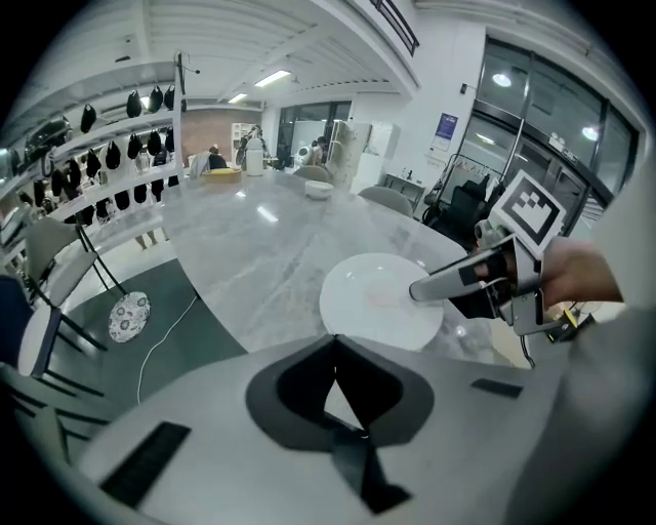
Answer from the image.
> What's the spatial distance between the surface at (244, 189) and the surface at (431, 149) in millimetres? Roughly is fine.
3196 mm
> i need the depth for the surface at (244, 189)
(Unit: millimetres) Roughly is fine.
505 mm
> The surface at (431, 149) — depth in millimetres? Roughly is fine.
2152 mm
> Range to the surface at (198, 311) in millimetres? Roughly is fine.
781 mm
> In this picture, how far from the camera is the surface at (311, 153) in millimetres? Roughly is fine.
2691 mm
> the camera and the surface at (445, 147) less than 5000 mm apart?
Yep
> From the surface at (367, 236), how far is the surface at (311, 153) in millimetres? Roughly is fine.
3141 mm
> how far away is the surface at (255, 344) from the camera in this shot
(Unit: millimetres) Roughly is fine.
144 mm
